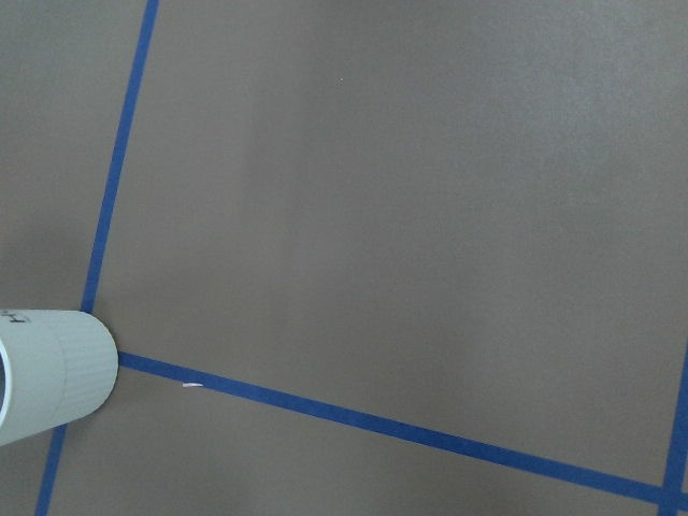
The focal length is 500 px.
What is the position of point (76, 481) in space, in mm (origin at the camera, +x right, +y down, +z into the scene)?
(-190, 159, 350)

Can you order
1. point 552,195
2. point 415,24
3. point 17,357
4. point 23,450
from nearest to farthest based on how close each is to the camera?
1. point 17,357
2. point 552,195
3. point 415,24
4. point 23,450

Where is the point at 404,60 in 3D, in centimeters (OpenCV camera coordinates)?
(4.0, -13.1, 33.2)

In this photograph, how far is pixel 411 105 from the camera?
328 millimetres

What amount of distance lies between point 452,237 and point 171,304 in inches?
7.79

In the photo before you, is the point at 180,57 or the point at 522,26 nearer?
the point at 522,26

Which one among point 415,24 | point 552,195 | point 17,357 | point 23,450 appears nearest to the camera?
point 17,357

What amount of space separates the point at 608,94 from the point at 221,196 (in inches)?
10.20

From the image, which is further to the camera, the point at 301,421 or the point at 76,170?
the point at 76,170

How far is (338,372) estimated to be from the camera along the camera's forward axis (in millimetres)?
322

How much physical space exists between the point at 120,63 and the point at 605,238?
360 millimetres

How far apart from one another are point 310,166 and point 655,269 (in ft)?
0.73

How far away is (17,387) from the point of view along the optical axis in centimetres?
26.3

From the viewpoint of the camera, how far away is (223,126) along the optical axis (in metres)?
0.35

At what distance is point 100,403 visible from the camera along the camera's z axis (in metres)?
0.34

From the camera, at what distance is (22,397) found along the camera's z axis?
0.874 feet

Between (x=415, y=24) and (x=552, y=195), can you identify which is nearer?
(x=552, y=195)

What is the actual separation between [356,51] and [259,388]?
0.779ft

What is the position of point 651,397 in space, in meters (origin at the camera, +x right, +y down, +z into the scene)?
(0.178, 0.082, 0.287)

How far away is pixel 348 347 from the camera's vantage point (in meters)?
0.32

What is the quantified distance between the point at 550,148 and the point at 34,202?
37.1cm

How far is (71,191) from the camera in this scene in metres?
0.37

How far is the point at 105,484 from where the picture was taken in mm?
346
